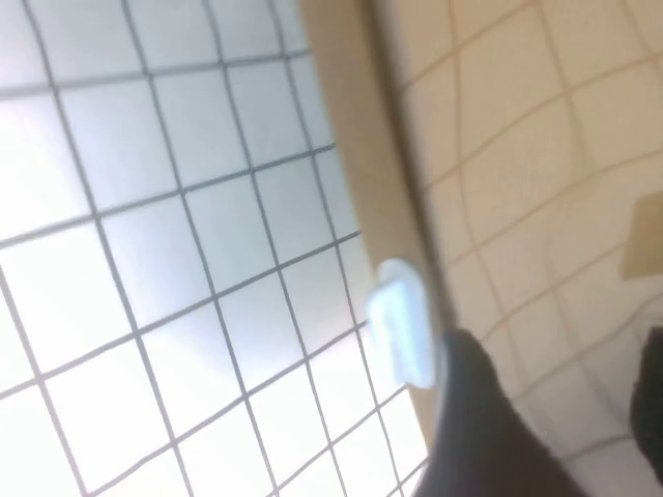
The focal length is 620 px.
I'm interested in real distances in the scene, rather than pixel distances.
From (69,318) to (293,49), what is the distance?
0.17m

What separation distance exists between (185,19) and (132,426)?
0.577 feet

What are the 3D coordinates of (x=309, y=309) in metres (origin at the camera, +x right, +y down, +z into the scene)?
(-0.007, 0.028, 0.321)

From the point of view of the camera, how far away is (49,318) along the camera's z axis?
0.764 feet

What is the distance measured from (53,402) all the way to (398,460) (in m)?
0.20

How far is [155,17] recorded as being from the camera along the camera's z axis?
0.27 meters

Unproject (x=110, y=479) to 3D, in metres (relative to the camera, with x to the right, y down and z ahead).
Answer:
(-0.082, 0.087, 0.245)

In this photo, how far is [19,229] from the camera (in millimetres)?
227

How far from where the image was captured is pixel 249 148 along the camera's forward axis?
0.30 m

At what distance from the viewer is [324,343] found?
32.7 centimetres

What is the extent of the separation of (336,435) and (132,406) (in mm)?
117

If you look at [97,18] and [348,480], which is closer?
[97,18]

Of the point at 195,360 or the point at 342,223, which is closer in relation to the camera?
the point at 195,360

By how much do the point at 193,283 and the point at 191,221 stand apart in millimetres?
27

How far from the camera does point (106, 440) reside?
0.802 feet

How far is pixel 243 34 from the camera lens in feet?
0.98

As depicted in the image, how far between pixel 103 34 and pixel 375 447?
0.808ft

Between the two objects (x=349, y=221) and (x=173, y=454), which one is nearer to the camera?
(x=173, y=454)

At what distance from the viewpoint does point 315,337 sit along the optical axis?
322mm

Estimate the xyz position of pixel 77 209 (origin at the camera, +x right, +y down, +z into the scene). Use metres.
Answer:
(-0.094, -0.018, 0.242)

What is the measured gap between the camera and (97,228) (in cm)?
24.7
